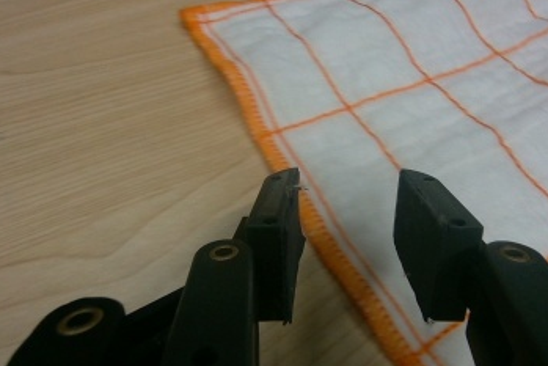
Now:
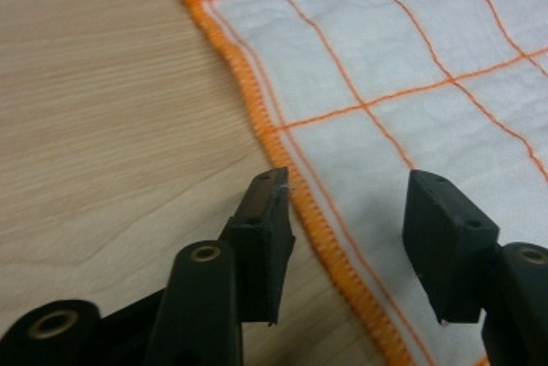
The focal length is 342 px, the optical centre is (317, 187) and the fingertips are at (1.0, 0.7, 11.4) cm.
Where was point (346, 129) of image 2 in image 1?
[333, 129]
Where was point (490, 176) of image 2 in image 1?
[463, 164]
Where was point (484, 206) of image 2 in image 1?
[458, 191]
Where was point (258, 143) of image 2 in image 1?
[255, 146]
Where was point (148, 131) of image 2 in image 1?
[159, 141]
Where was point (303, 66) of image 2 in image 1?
[293, 76]
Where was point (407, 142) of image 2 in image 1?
[388, 137]
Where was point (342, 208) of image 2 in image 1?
[331, 200]
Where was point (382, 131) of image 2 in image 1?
[365, 129]
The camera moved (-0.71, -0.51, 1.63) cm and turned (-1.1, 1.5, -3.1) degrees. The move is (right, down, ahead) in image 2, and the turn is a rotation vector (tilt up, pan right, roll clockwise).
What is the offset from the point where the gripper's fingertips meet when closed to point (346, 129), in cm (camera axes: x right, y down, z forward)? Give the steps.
Same point in image 1: (333, 129)
Lens distortion: small
Without the rotation = (333, 129) rotated by (1.1, -1.5, 3.1) degrees = (327, 123)
Disparity in x = 327 − 346 = -19 px
Pixels from centre = 327 − 317 = 10 px
Depth = (focal length × move right − pixels from centre × move ahead) ÷ disparity = (342 × (-0.71) − 10 × 1.63) ÷ (-19) = (-242.82 − 16.3) ÷ (-19) = -259.12 ÷ (-19) = 13.6 cm
Right of the camera = (x − centre x) × depth ÷ focal length = (346 − 317) × 13.6 ÷ 342 = 1.2 cm
Down from the camera = (y − centre y) × depth ÷ focal length = (129 − 187) × 13.6 ÷ 342 = -2.3 cm
Offset = (right, down, depth) − fingertips = (1.2, -2.3, 13.6) − (1.0, 0.7, 11.4) = (0.2, -3.0, 2.2) cm
Between the fingers? no
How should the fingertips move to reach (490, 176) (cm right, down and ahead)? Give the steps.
Same point in image 1: (463, 164)
Lens distortion: small
Without the rotation = (463, 164) rotated by (1.1, -1.5, 3.1) degrees = (454, 165)
Disparity in x = 454 − 490 = -36 px
Pixels from centre = 454 − 317 = 137 px
Depth = (focal length × move right − pixels from centre × move ahead) ÷ disparity = (342 × (-0.71) − 137 × 1.63) ÷ (-36) = (-242.82 − 223.31) ÷ (-36) = -466.13 ÷ (-36) = 12.9 cm
Right of the camera = (x − centre x) × depth ÷ focal length = (490 − 317) × 12.9 ÷ 342 = 6.5 cm
Down from the camera = (y − centre y) × depth ÷ focal length = (176 − 187) × 12.9 ÷ 342 = -0.4 cm
Offset = (right, down, depth) − fingertips = (6.5, -0.4, 12.9) − (1.0, 0.7, 11.4) = (5.5, -1.1, 1.5) cm
Between the fingers? no
